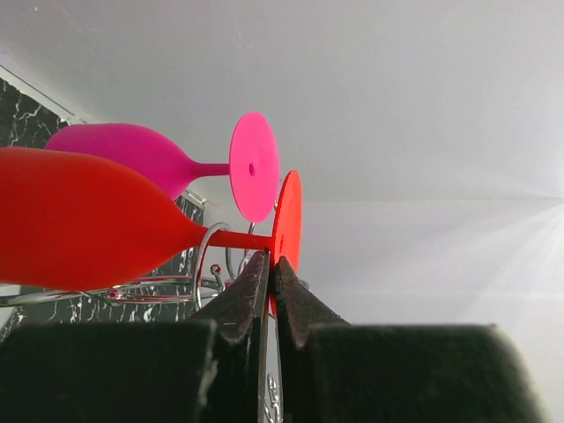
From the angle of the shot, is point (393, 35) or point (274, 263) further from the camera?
point (393, 35)

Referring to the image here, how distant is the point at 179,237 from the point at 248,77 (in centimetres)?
38.4

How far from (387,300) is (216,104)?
24.76 inches

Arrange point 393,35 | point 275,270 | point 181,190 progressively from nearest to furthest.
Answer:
1. point 275,270
2. point 181,190
3. point 393,35

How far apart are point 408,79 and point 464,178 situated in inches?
16.28

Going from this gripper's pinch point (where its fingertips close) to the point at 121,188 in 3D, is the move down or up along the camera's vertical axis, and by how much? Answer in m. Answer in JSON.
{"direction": "up", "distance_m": 0.029}

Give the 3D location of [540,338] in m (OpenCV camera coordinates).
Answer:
(0.593, 0.279, 0.762)

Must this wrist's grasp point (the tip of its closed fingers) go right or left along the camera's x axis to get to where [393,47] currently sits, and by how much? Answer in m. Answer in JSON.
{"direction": "right", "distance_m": 0.144}

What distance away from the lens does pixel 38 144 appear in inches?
17.97

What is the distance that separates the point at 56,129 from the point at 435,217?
2.806 ft

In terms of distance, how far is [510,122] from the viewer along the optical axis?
1.813ft

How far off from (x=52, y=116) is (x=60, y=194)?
440 millimetres

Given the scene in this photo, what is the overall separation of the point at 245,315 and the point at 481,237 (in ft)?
3.105

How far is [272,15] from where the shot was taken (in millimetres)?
372

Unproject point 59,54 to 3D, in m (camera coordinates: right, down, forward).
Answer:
(-0.265, -0.195, 0.417)

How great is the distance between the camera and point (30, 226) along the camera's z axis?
0.126m

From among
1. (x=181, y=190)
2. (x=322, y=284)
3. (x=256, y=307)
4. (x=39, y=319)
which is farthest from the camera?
(x=322, y=284)

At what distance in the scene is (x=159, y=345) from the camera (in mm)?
32

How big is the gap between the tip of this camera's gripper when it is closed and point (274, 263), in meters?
0.018

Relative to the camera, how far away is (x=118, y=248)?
5.33 inches

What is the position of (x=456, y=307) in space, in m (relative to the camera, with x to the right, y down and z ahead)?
(0.433, 0.226, 0.822)

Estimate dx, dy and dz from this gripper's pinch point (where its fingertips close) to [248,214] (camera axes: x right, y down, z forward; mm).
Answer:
(-16, -18, 78)

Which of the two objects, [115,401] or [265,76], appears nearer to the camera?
[115,401]

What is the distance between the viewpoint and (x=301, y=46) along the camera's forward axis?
416mm

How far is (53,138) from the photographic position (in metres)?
0.261

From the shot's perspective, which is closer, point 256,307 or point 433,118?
point 256,307

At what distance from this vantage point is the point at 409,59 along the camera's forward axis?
0.431 m
